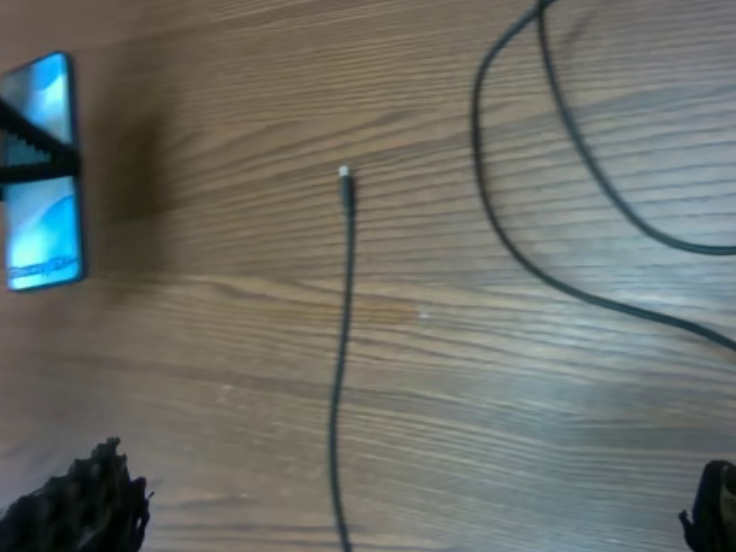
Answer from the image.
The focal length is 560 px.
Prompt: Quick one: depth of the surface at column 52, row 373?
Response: About 53.4 cm

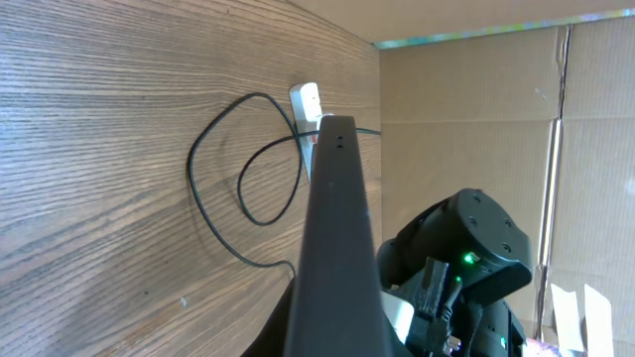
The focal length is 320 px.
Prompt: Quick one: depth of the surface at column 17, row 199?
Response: About 23.6 cm

